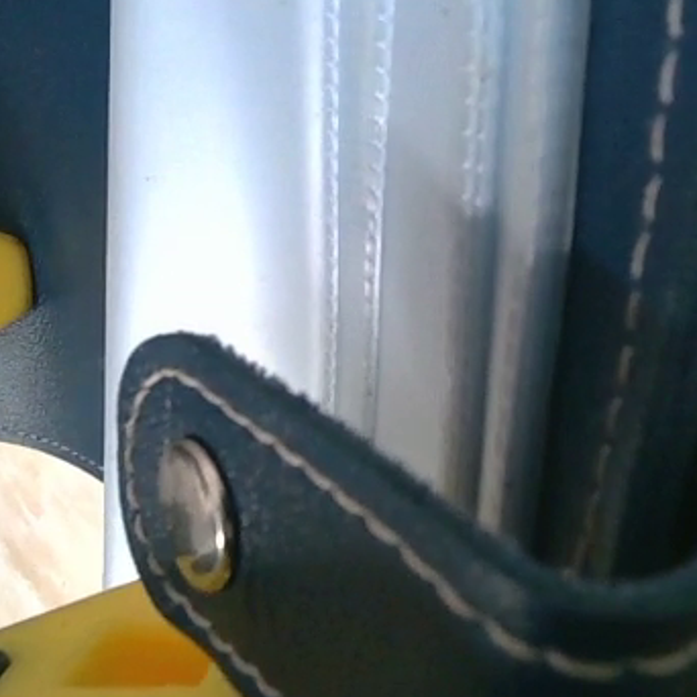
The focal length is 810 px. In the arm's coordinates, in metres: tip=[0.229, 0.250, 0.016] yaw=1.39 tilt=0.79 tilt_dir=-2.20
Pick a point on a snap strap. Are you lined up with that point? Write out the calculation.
Snap strap: pixel (190, 508)
Going straight down, the gripper lands at: (450, 542)
Gap right in the image ≈ 0.008 m (measured in the arm's xy plane; from this camera angle, the point appears left of the landing spot)
Gap up in the image ≈ 0.022 m
Image right, in the arm's axes = (cos(yaw), sin(yaw)) = (cos(1.39), sin(1.39)) = (0.180, 0.984)
Image up, in the arm's axes = (-sin(yaw), cos(yaw)) = (-0.984, 0.180)
Move = gap right × image right + gap up × image up = 0.008 × (0.180, 0.984) + 0.022 × (-0.984, 0.180) = (-0.020, 0.012) m
New position = tip + move = (0.229, 0.250) + (-0.020, 0.012) = (0.209, 0.262) m
Length of the move = √((-0.020)² + 0.012²) = 0.023 m
Lined up (within 0.02 m)? 0.023 ≥ 0.02, so no
